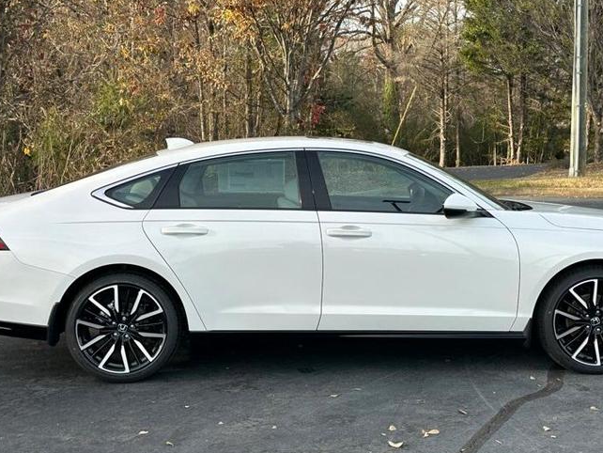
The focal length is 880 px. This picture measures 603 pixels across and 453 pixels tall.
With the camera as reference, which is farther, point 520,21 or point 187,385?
point 520,21

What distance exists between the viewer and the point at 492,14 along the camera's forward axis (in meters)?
33.5

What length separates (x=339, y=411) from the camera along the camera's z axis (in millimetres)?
5066

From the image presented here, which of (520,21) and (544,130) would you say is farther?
(544,130)

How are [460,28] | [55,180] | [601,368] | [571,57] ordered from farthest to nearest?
1. [460,28]
2. [571,57]
3. [55,180]
4. [601,368]

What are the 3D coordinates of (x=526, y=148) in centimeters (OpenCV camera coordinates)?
(1073, -370, 4172)

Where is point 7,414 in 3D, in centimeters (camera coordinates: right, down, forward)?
(-168, 108, 515)

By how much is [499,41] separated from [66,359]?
32.8 metres

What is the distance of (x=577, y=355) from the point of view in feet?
18.4

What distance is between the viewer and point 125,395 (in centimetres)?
545

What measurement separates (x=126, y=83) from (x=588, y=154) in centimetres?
2052

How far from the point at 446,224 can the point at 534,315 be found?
2.75 ft

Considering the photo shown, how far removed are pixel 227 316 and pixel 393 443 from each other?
1.53 metres

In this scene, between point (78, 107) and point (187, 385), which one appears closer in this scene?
point (187, 385)

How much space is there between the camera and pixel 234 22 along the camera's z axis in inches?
616

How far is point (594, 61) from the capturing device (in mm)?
26230

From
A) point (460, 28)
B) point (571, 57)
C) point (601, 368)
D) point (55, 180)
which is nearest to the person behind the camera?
point (601, 368)

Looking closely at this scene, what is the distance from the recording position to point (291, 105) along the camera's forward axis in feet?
57.6

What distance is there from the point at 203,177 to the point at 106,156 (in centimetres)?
1014

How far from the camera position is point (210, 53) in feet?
60.1

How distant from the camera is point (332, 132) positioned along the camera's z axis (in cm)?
3203

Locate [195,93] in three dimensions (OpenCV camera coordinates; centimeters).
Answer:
(-232, -292, 1963)

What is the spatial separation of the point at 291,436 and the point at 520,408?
1352mm
